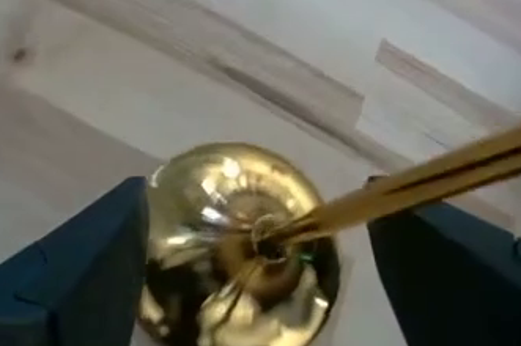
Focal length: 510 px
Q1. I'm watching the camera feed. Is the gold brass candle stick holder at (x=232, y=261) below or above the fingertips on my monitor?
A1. below

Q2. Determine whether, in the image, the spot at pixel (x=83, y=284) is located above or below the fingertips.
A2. below

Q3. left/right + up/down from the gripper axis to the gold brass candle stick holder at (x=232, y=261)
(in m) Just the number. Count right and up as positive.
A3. [-0.007, -0.031]

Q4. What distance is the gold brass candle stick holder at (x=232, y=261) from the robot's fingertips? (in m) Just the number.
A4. 0.040

